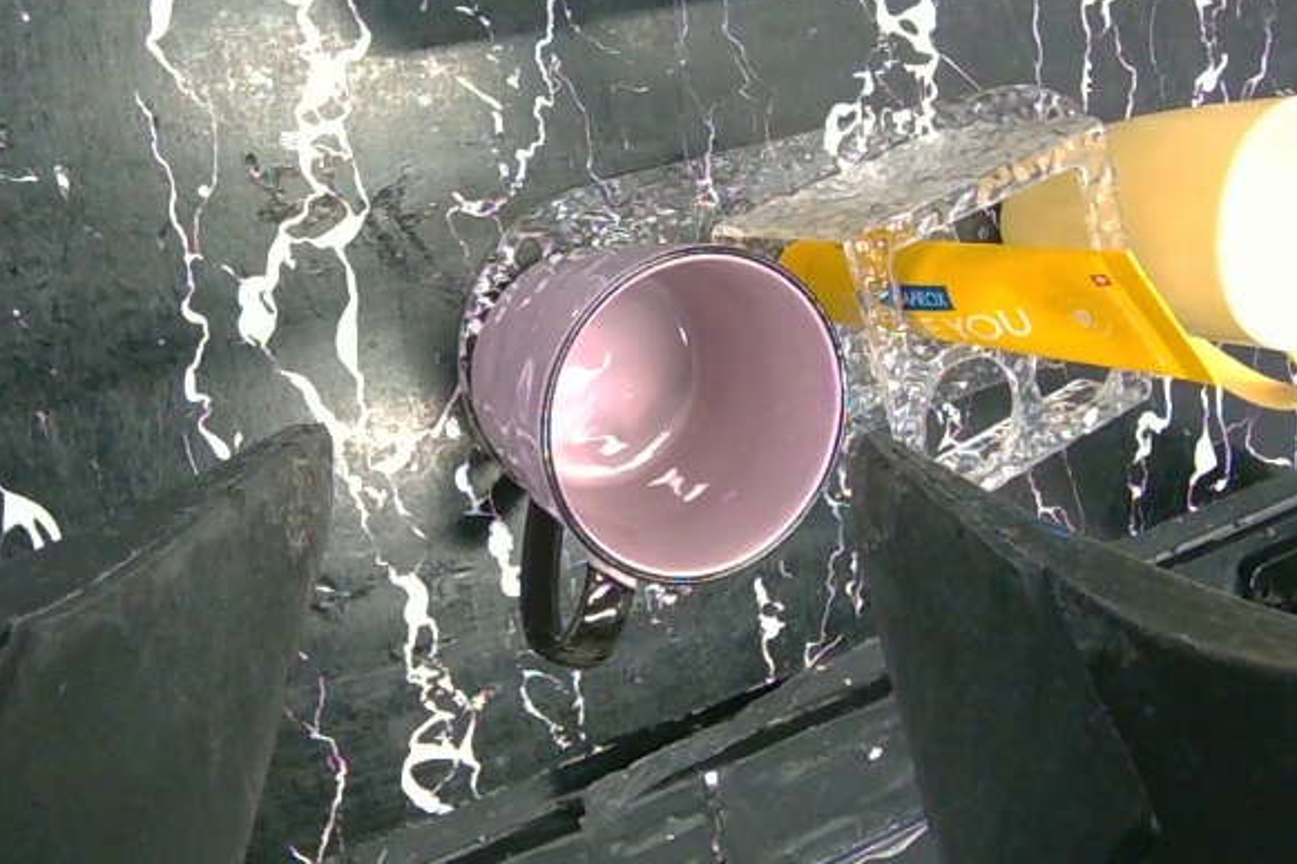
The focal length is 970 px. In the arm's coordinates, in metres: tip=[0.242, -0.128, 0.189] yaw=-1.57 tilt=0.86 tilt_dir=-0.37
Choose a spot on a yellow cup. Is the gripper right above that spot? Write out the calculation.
Yellow cup: at (1255, 195)
Going straight down, the gripper lands at: (386, 345)
Gap right in the image ≈ 0.244 m
Gap up in the image ≈ 0.049 m
Image right, in the arm's axes = (cos(yaw), sin(yaw)) = (cos(-1.57), sin(-1.57)) = (0.001, -1.000)
Image up, in the arm's axes = (-sin(yaw), cos(yaw)) = (1.000, 0.001)
Move = gap right · image right + gap up · image up = 0.244 · (0.001, -1.000) + 0.049 · (1.000, 0.001) = (0.049, -0.244) m
Target = tip + move = (0.242, -0.128) + (0.049, -0.244) = (0.291, -0.372) m
Length of the move = √(0.049² + (-0.244)²) = 0.249 m
Lined up (within 0.02 m)? 0.249 ≥ 0.02, so no
